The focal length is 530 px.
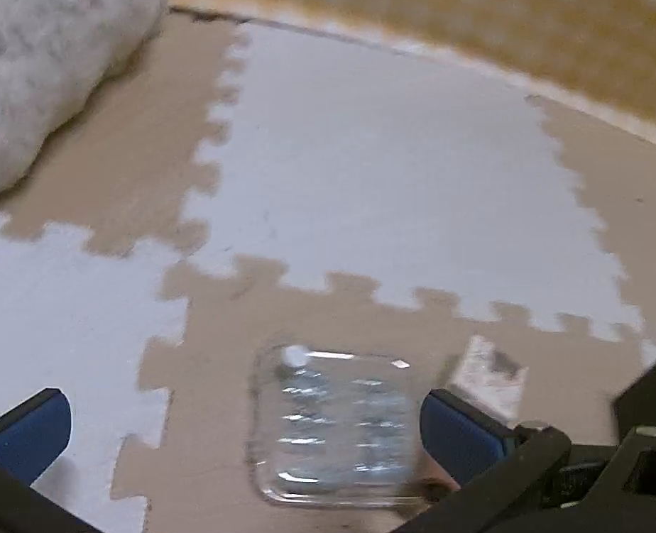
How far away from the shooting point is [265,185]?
29.6 cm

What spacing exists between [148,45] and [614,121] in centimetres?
47.9

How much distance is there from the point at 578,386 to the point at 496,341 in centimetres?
5.5

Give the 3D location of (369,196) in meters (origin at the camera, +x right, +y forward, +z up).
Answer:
(0.025, 0.313, 0.041)

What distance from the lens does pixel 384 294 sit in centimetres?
26.6

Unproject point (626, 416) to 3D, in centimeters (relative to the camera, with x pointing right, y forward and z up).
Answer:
(16.0, 23.9, -7.7)

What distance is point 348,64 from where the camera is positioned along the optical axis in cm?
42.4

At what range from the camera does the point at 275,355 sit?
226 millimetres

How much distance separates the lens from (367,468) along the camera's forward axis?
20.2cm

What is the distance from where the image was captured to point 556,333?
282 millimetres

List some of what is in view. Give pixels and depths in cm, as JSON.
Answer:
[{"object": "foam mat", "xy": [389, 150], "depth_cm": 35.2}]

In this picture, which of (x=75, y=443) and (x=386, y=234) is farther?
(x=386, y=234)

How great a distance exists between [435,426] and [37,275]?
0.608 feet

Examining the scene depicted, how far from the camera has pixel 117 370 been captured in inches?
7.87

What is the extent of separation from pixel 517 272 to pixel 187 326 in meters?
0.194

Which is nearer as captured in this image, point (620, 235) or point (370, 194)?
point (370, 194)

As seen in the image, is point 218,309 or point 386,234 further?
point 386,234

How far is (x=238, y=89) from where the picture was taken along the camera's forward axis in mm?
357
